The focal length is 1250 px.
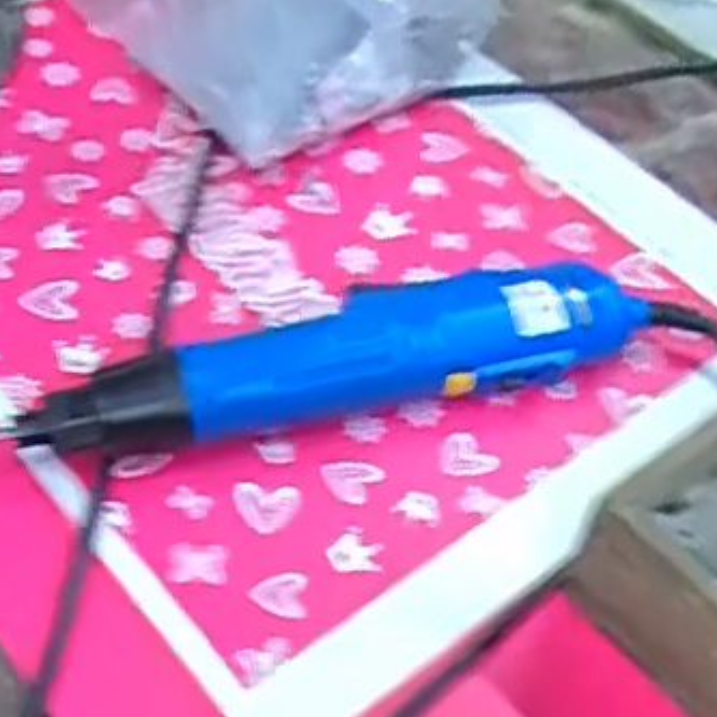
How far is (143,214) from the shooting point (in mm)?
563

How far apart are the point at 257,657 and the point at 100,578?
6.6 centimetres

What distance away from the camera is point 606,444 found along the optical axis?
500 mm

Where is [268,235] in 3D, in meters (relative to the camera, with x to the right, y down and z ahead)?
(-0.041, -0.055, 0.562)

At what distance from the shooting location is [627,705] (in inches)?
16.90

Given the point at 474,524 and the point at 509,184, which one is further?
the point at 509,184

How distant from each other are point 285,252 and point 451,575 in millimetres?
174

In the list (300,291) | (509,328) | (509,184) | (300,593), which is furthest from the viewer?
(509,184)

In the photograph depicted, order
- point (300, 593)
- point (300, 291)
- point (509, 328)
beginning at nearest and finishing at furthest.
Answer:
point (300, 593)
point (509, 328)
point (300, 291)

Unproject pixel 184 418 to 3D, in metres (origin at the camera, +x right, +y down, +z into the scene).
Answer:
(-0.065, 0.022, 0.460)

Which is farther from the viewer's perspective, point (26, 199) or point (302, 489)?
point (26, 199)

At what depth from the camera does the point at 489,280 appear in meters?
0.501

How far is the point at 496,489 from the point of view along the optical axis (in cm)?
48.3

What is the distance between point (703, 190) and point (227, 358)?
286 millimetres

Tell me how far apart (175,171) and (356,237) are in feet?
0.310

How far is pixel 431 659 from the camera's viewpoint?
432 millimetres

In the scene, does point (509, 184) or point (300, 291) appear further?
point (509, 184)

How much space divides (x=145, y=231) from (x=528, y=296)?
0.175 m

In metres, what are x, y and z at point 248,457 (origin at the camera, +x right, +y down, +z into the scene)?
(-0.042, 0.038, 0.473)

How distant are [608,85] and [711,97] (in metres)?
0.054

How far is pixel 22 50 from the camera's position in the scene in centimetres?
63.1

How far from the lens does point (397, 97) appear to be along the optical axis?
614 mm

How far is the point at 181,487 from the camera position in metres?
0.463
